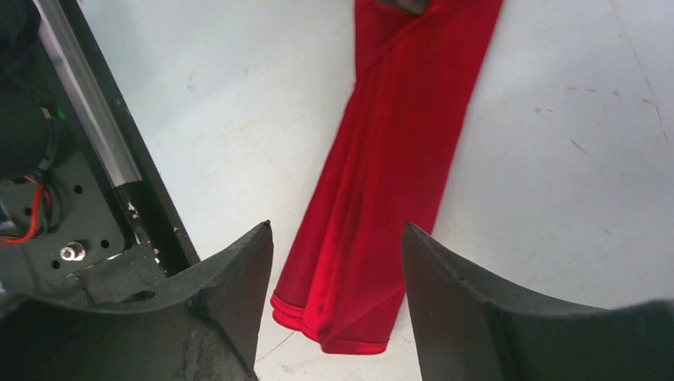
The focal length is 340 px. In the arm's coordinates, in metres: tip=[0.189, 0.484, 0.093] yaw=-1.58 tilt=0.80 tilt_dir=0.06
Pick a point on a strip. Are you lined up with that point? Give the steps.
Strip: at (397, 158)
Spot straight below the gripper: (343, 210)
Offset right in the picture ~ 0.032 m
Offset up in the picture ~ 0.031 m
Picture right, in the arm's axes = (cos(yaw), sin(yaw)) = (cos(-1.58), sin(-1.58)) = (-0.009, -1.000)
Picture up, in the arm's axes = (-sin(yaw), cos(yaw)) = (1.000, -0.009)
Move = offset right * picture right + offset up * picture up = 0.032 * (-0.009, -1.000) + 0.031 * (1.000, -0.009) = (0.031, -0.032) m
New position = tip + move = (0.189, 0.484) + (0.031, -0.032) = (0.220, 0.452) m
Distance to move = sqrt(0.031**2 + (-0.032)**2) = 0.045 m
Lined up (within 0.02 m)? 0.045 >= 0.02, so no
